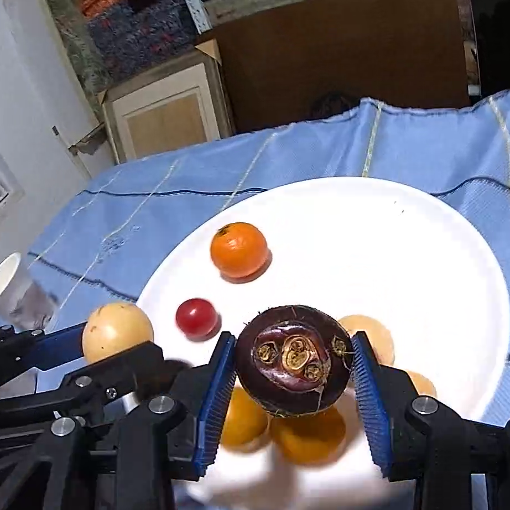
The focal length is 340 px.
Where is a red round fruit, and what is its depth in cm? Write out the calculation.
Pixel: (196, 316)
Opposite edges: (182, 303), (211, 332)
Apparent span = √((211 - 182)² + (332 - 303)²) = 41 px
Real span ≈ 2.9 cm
Depth = focal length · real span / apparent span = 340 · 2.9 / 41 = 24.0 cm
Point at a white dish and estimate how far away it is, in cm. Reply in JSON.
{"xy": [383, 250], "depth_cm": 25.2}
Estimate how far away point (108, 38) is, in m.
1.147
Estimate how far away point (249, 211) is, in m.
0.296
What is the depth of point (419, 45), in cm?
85.6
